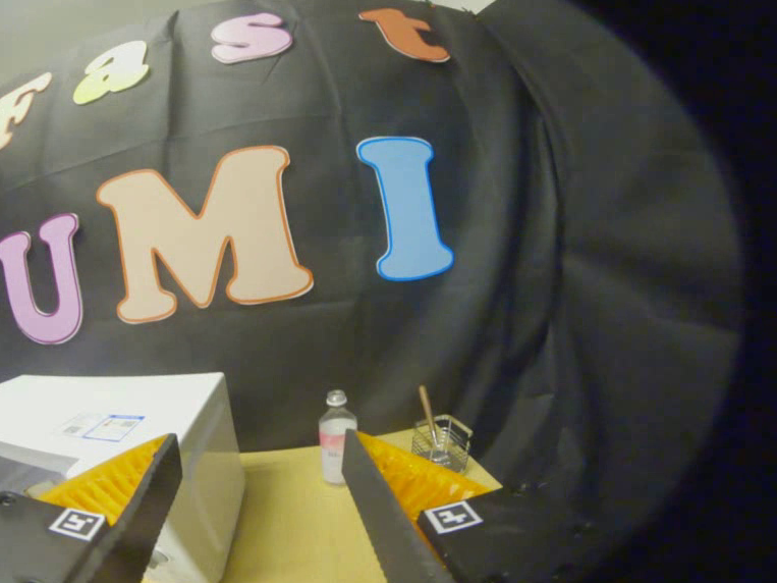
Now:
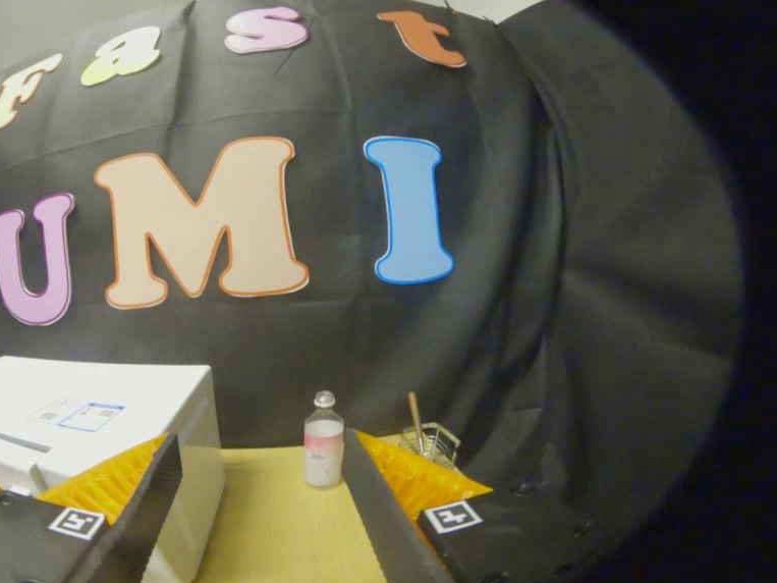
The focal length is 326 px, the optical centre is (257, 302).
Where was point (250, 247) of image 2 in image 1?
[253, 255]
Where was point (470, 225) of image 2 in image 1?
[468, 218]
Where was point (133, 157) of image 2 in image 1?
[133, 174]
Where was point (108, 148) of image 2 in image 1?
[107, 166]
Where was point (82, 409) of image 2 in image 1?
[104, 420]
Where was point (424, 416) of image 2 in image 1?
[436, 409]
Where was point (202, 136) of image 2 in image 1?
[198, 148]
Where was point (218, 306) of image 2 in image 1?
[227, 314]
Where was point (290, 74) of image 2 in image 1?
[279, 82]
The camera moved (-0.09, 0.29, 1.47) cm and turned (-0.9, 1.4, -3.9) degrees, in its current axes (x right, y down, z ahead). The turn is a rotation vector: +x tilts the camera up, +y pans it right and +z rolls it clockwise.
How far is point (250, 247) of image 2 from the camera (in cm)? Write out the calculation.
Same point in image 1: (253, 255)
Lens distortion: too large to triangulate
Depth by eye: about 51.8 cm
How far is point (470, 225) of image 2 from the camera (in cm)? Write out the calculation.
Same point in image 1: (468, 218)
Lens distortion: too large to triangulate
Depth by eye: about 49.3 cm
